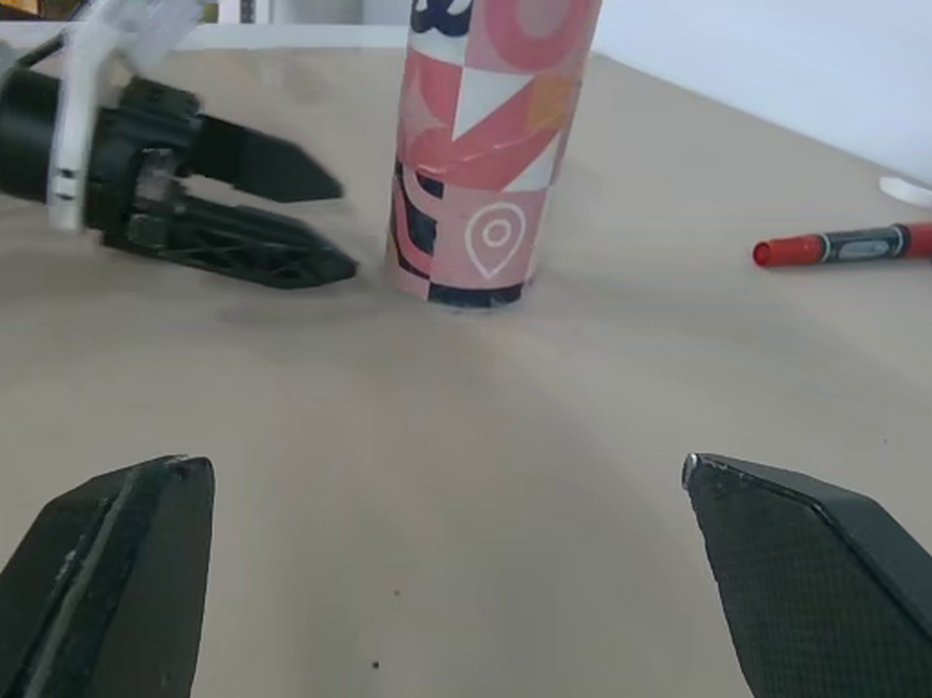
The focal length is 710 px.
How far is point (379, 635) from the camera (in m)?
0.170
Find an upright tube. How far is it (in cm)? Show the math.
Pixel: (497, 138)
Edges: (397, 125), (566, 144)
Span in the image = √((566 − 397)² + (144 − 125)²) = 170 px
Physical span ≈ 6.5 cm
Depth = focal length × physical span / span in the image = 710 × 6.5 / 170 = 27.1 cm
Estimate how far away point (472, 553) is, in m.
0.195
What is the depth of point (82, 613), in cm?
6.1
